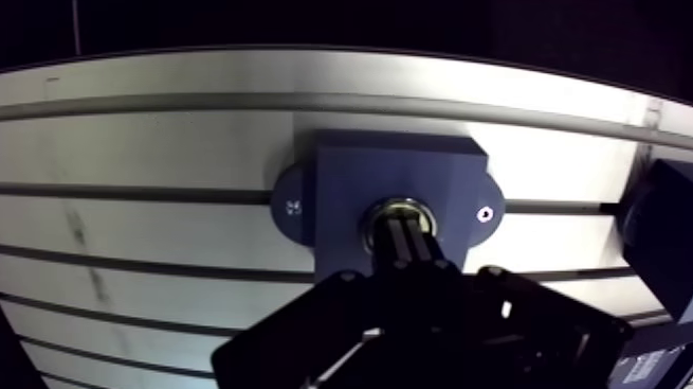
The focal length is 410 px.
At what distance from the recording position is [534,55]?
178 millimetres

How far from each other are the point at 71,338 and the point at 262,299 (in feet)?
0.581

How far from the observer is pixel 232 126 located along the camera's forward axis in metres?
0.186

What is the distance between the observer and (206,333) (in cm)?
25.0

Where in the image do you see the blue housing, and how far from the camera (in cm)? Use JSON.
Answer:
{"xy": [344, 179], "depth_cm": 17.5}

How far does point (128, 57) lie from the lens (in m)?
0.167

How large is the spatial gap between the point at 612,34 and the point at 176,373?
36.5 centimetres

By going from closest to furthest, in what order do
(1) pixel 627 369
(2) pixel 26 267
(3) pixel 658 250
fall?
(3) pixel 658 250
(2) pixel 26 267
(1) pixel 627 369

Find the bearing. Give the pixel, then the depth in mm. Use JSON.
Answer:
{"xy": [397, 204], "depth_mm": 177}

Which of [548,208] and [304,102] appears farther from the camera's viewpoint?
[548,208]

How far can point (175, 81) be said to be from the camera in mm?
174

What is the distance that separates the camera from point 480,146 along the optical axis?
19.5 centimetres

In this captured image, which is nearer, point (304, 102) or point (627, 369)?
point (304, 102)

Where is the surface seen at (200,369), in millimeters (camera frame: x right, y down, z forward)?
(-106, 128, 265)

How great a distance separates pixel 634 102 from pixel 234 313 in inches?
10.63

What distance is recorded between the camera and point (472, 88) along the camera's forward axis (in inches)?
7.11

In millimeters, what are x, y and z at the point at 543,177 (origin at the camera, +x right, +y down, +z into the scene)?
(107, -9, 203)

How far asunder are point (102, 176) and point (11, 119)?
75 millimetres

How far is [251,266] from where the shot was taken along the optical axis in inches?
8.75
